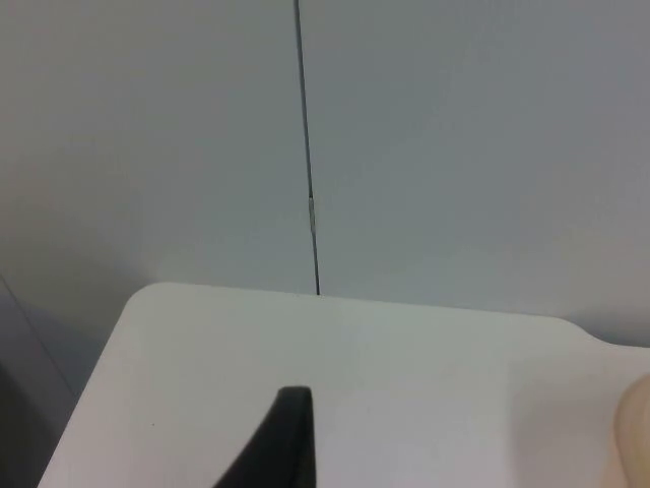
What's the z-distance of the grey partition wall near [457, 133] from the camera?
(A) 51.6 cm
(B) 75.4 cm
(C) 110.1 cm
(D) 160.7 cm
A

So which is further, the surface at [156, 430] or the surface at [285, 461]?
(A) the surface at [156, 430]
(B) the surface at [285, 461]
A

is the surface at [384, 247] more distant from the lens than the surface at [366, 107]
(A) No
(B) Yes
B

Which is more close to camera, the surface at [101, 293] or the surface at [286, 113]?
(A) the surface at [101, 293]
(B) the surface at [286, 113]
B

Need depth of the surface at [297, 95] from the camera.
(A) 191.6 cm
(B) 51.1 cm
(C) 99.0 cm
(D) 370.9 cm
B

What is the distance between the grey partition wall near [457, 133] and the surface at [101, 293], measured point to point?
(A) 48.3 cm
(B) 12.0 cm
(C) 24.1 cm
A

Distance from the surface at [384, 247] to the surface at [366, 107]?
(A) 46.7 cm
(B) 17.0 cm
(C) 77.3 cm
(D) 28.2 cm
B

